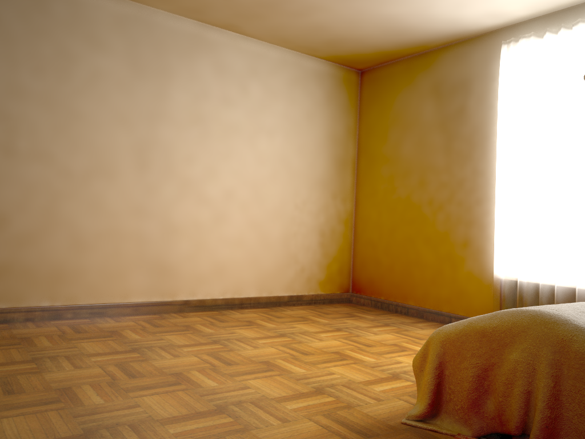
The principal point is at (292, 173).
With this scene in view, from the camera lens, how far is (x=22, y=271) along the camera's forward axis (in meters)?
3.49

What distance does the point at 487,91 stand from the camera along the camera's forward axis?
4.20 metres

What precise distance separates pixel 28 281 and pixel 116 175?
96cm

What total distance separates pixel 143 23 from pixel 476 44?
280cm

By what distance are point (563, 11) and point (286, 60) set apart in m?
2.38

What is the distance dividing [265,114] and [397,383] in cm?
284

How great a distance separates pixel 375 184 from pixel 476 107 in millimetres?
1310

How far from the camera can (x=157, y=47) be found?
13.6ft

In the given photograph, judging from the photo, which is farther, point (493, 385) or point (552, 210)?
point (552, 210)

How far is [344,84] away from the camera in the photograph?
536 centimetres

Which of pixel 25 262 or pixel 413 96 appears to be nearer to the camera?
pixel 25 262

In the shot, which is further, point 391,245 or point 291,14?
point 391,245

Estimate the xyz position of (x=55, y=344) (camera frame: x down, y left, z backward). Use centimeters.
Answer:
(98, 137, -291)

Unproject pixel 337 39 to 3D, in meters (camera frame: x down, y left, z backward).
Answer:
(-1.23, -0.41, -4.62)

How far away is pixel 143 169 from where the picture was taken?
4030 millimetres

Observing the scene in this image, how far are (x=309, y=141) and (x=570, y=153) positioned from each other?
2339 millimetres

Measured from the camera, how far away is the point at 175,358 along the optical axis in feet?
9.09

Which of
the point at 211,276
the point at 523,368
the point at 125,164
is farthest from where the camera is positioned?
the point at 211,276

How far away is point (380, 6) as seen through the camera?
3.88 meters

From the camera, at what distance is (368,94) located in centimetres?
537

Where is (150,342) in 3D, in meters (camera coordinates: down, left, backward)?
(1.03, 0.87, -3.10)

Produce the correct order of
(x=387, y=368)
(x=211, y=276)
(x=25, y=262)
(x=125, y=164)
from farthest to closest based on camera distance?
(x=211, y=276)
(x=125, y=164)
(x=25, y=262)
(x=387, y=368)

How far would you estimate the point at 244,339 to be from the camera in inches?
131
